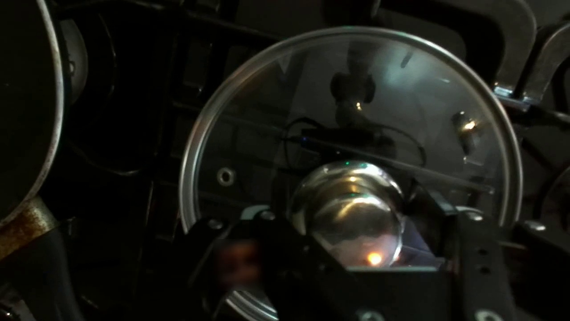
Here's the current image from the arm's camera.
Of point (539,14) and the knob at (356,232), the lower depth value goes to the knob at (356,232).
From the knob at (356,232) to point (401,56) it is 92 mm.
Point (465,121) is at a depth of 177 mm.
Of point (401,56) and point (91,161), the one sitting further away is point (91,161).
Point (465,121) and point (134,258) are 246 mm apart.
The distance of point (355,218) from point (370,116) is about 65 mm.
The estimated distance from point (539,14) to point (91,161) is 295 mm.
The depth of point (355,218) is 146 mm.
